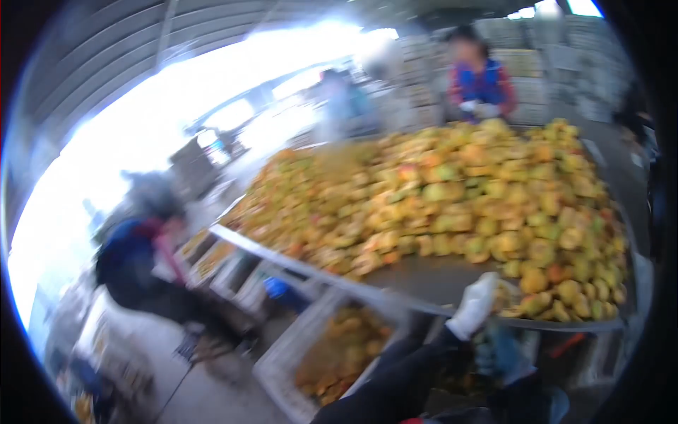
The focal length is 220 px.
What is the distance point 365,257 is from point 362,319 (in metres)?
0.325

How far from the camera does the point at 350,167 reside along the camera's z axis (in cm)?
103.7

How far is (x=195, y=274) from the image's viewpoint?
4.485 ft

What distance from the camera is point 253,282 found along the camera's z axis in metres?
1.091

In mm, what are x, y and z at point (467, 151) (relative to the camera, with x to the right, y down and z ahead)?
(399, -175, 541)

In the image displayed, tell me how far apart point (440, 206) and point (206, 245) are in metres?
1.874

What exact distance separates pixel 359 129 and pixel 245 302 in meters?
1.609

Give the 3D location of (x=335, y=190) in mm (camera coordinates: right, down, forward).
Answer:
(9, -88, 976)

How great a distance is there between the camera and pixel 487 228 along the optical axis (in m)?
0.484

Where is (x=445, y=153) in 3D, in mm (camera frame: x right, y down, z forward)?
(344, -176, 587)

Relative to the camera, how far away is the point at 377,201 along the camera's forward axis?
0.764m

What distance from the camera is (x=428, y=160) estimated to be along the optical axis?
0.613 metres

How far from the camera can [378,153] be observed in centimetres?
112.0

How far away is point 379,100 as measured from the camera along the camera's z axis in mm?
2043

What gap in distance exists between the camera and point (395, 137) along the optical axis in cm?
125.9
